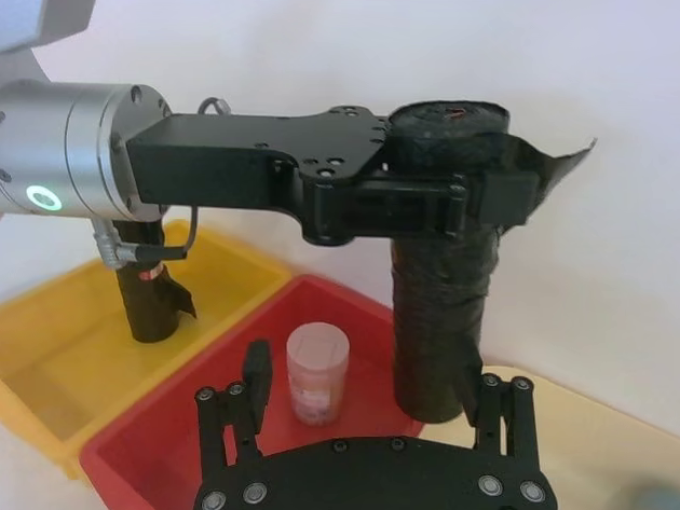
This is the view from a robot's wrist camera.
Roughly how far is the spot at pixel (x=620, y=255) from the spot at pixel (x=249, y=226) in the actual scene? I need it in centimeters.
Close to 34.6 centimeters.
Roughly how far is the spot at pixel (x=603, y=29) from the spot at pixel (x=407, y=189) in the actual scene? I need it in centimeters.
Close to 17.6 centimeters.
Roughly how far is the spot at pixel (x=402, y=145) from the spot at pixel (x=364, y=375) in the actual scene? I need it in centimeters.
Close to 30.3 centimeters.
